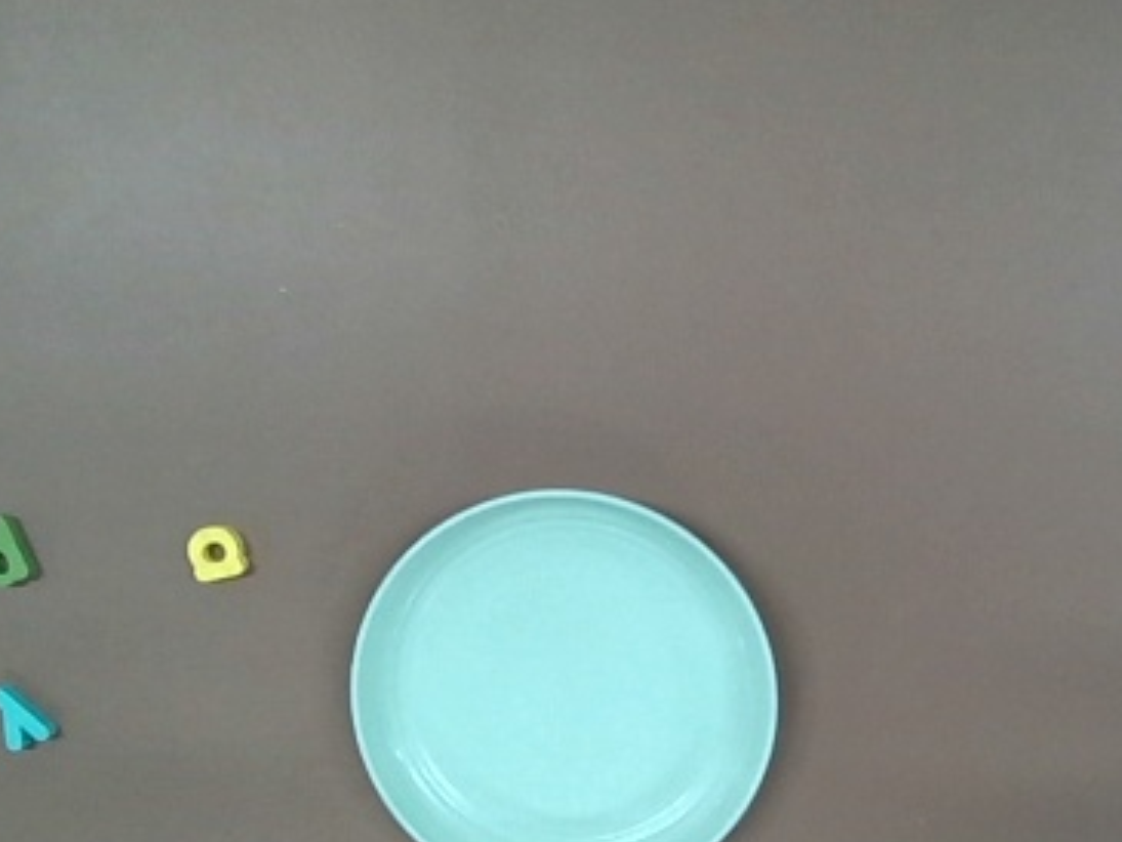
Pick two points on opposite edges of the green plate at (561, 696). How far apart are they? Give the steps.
Actual size ≈ 20.0 cm
Edge pixels: (351, 696), (779, 696)
Apparent size = 779 - 351 = 428 px
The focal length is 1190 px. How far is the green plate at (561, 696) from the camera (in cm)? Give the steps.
Distance from the camera = focal length × actual size / apparent size = 1190 × 20.0 / 428 = 55.6 cm
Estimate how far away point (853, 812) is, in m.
0.583
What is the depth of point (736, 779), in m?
0.563
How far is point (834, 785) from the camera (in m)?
0.580
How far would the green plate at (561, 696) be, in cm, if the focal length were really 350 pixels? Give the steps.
Distance from the camera = focal length × actual size / apparent size = 350 × 20.0 / 428 = 16.4 cm
